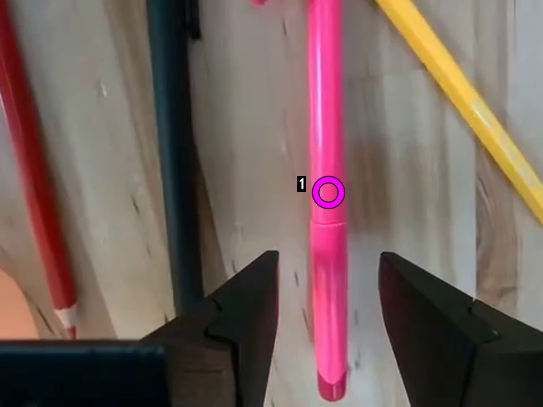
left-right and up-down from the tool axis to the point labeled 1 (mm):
left: 2, up: 22
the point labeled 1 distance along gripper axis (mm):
7
